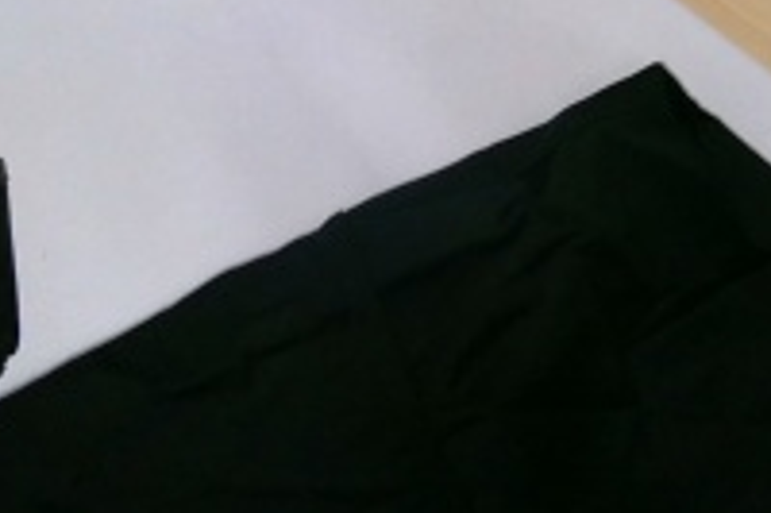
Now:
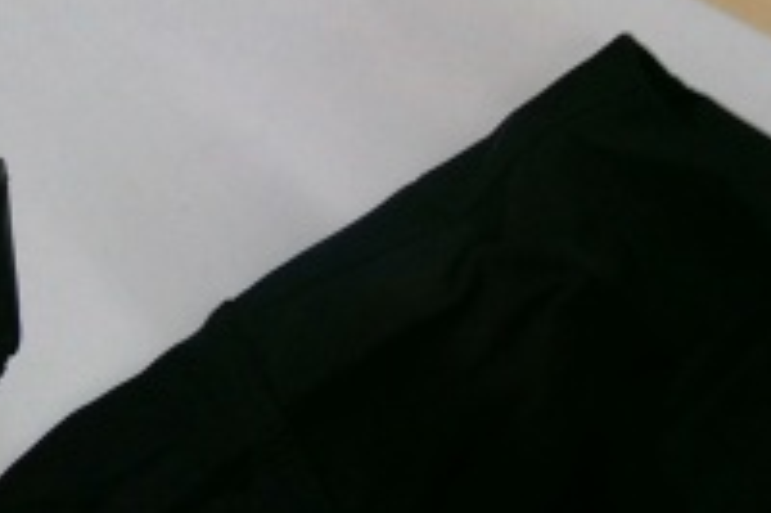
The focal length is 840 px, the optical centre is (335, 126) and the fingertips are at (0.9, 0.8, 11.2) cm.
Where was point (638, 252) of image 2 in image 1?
[639, 220]
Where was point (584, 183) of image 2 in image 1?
[608, 166]
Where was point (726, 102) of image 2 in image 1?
[731, 124]
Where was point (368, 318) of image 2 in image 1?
[441, 235]
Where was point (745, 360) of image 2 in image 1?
[705, 306]
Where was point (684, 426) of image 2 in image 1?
[651, 341]
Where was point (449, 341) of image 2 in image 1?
[495, 258]
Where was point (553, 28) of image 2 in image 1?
[609, 47]
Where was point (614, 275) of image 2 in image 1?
[619, 233]
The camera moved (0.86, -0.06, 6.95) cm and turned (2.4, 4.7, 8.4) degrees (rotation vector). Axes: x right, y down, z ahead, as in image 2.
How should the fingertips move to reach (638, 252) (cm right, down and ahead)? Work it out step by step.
In image 1: (639, 220)
Lens distortion: small
Without the rotation = (639, 220) rotated by (-2.4, -4.7, -8.4) degrees = (577, 213)
Shift in x = 577 - 638 = -61 px
Pixels from centre = 577 - 335 = 242 px
Depth = (focal length × move right - pixels from centre × move ahead) / shift = (840 × 0.86 - 242 × 6.95) / (-61) = (722.4 - 1681.9) / (-61) = -959.5 / (-61) = 15.7 cm
Right of the camera = (x - centre x) × depth / focal length = (638 - 335) × 15.7 / 840 = 5.7 cm
Down from the camera = (y - centre y) × depth / focal length = (252 - 126) × 15.7 / 840 = 2.4 cm
From the fingertips = (right, down, depth) - fingertips = (5.7, 2.4, 15.7) - (0.9, 0.8, 11.2) = (4.8, 1.6, 4.5) cm
Would the fingertips close on that exact spot? no
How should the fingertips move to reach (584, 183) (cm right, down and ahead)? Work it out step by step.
In image 1: (608, 166)
Lens distortion: small
Without the rotation = (608, 166) rotated by (-2.4, -4.7, -8.4) degrees = (540, 165)
Shift in x = 540 - 584 = -44 px
Pixels from centre = 540 - 335 = 205 px
Depth = (focal length × move right - pixels from centre × move ahead) / shift = (840 × 0.86 - 205 × 6.95) / (-44) = (722.4 - 1424.75) / (-44) = -702.35 / (-44) = 16.0 cm
Right of the camera = (x - centre x) × depth / focal length = (584 - 335) × 16.0 / 840 = 4.7 cm
Down from the camera = (y - centre y) × depth / focal length = (183 - 126) × 16.0 / 840 = 1.1 cm
From the fingertips = (right, down, depth) - fingertips = (4.7, 1.1, 16.0) - (0.9, 0.8, 11.2) = (3.8, 0.3, 4.8) cm
Would the fingertips close on that exact spot? no
